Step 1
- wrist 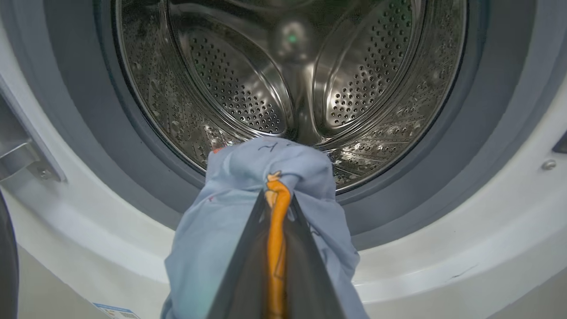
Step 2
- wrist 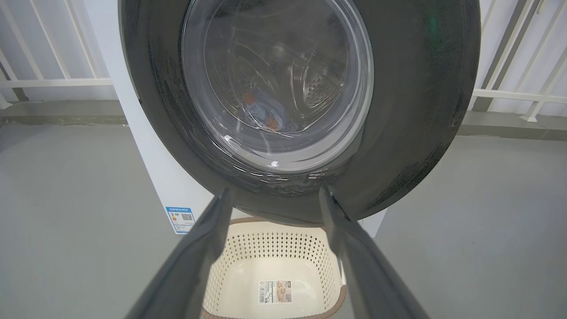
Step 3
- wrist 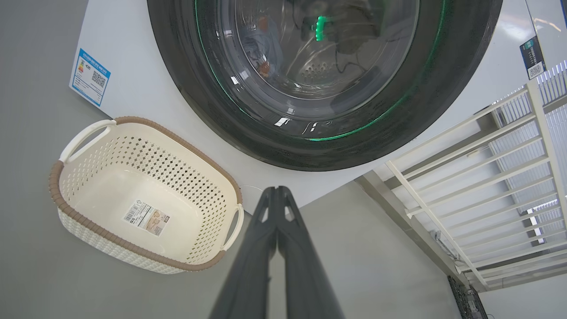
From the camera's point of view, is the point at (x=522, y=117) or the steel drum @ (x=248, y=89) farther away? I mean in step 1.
The steel drum @ (x=248, y=89).
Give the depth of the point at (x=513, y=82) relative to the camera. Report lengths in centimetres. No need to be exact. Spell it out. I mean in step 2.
One hundred eighteen centimetres.
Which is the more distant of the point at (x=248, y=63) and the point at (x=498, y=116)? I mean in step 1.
The point at (x=248, y=63).
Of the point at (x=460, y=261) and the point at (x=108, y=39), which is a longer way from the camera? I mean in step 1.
The point at (x=460, y=261).
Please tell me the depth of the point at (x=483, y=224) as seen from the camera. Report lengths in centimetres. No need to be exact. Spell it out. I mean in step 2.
Sixty-six centimetres.
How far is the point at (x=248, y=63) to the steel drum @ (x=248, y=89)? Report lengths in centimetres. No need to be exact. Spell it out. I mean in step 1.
Five centimetres.
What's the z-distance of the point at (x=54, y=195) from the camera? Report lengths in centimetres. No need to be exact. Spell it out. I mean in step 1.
Seventeen centimetres.
